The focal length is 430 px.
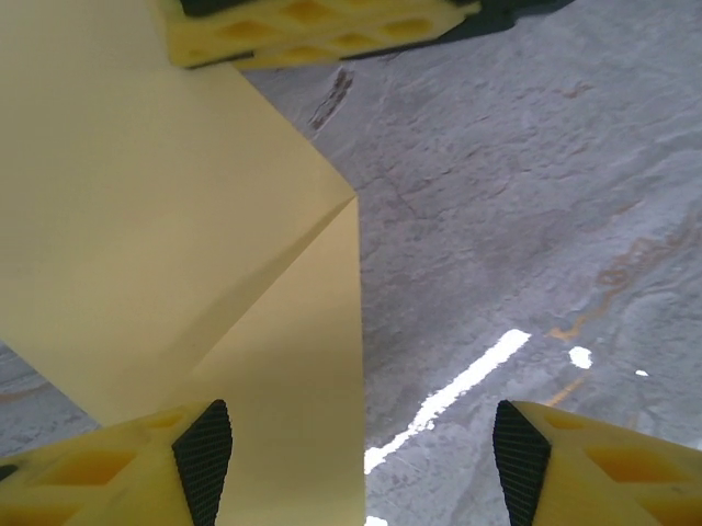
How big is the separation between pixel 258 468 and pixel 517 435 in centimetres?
8.6

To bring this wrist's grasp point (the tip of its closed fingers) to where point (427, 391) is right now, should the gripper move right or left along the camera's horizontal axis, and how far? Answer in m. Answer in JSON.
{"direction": "right", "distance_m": 0.023}

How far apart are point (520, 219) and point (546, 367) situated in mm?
53

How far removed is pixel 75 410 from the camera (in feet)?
0.42

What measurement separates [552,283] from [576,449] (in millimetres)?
96

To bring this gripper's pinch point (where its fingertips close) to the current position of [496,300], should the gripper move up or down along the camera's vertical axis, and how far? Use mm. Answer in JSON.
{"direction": "up", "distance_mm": 22}

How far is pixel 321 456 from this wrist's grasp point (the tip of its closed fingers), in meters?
0.05

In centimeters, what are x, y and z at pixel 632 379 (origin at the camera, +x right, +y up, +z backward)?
(10.2, -4.3, -15.7)

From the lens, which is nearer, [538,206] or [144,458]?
[144,458]

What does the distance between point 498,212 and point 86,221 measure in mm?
131

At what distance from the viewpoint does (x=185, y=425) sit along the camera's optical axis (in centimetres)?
7.7

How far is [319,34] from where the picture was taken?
0.256ft

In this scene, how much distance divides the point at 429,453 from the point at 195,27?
137 mm

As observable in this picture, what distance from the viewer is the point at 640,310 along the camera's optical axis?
0.16 meters

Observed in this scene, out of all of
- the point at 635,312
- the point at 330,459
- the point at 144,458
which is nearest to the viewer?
the point at 144,458

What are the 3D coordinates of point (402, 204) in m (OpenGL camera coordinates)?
(0.016, 0.020, -0.147)

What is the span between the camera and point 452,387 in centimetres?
14.7

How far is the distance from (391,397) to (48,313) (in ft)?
0.35

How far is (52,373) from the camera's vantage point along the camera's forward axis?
127mm

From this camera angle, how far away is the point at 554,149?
6.14 inches

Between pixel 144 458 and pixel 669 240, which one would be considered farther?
pixel 669 240

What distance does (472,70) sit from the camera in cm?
15.2

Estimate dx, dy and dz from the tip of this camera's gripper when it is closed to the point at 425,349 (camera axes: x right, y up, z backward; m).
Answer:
(0.022, 0.006, -0.053)

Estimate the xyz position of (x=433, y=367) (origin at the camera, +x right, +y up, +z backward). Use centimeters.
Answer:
(2.6, -3.5, -14.6)

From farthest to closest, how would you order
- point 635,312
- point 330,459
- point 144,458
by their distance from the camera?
point 635,312 > point 330,459 > point 144,458

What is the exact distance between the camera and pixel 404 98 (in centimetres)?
14.8

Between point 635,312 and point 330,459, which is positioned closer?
point 330,459
